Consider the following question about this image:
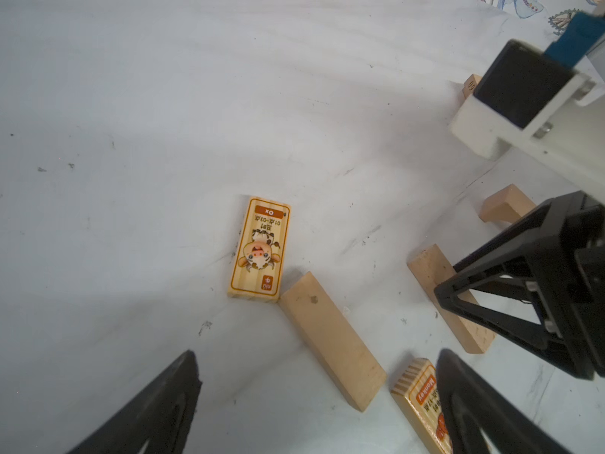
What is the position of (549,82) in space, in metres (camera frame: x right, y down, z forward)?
(0.107, -0.059, 0.102)

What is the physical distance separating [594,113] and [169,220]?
0.225 metres

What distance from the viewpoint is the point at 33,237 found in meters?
0.144

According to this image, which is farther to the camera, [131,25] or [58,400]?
[131,25]

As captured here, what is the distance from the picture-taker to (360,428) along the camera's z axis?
0.495 feet

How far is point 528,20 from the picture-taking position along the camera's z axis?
21.68 inches

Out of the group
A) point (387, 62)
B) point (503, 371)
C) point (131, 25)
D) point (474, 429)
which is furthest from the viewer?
point (387, 62)

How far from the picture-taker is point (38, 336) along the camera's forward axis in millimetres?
131

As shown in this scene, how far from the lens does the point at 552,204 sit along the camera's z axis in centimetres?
13.8

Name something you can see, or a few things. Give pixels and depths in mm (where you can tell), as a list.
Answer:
- printed monkey block (419,392): 152 mm
- printed ox block (260,250): 158 mm
- held block (459,322)

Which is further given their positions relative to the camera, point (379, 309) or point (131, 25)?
point (131, 25)

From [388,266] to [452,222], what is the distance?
0.087 m

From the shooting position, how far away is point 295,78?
0.242 m

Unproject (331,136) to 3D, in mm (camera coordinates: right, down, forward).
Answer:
(27, -77, 228)

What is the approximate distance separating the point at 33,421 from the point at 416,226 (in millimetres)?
250

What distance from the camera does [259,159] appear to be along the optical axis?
199 millimetres

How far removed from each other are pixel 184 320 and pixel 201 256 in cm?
3.5

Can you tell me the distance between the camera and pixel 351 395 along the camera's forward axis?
0.143m
